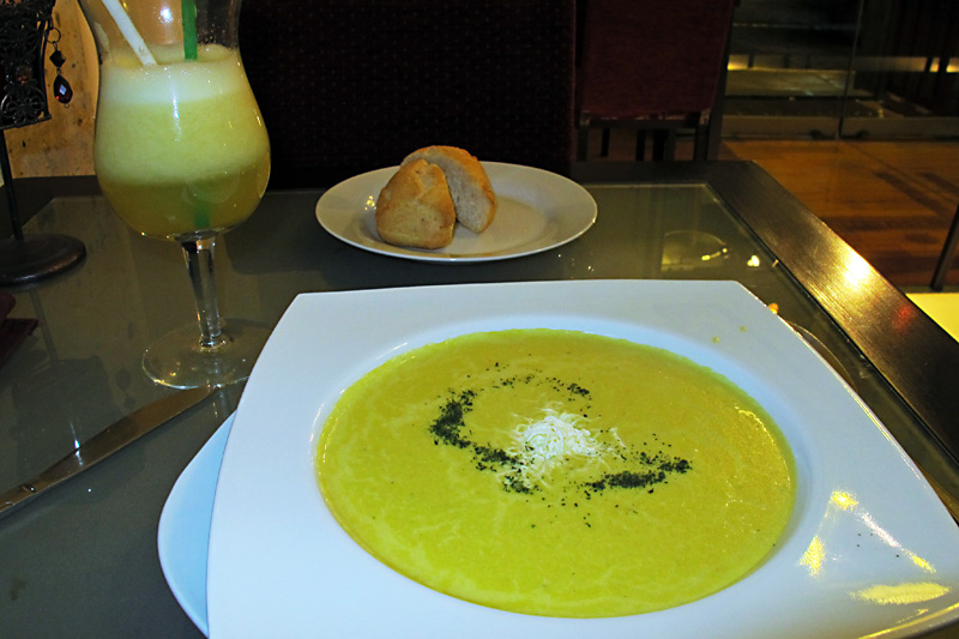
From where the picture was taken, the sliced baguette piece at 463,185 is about 74 centimeters away.
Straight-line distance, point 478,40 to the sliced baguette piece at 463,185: 29 centimeters.
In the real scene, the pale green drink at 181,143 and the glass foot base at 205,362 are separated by 11 centimeters, point to point.
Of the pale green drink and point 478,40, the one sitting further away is point 478,40.
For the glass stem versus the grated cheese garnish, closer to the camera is the grated cheese garnish.
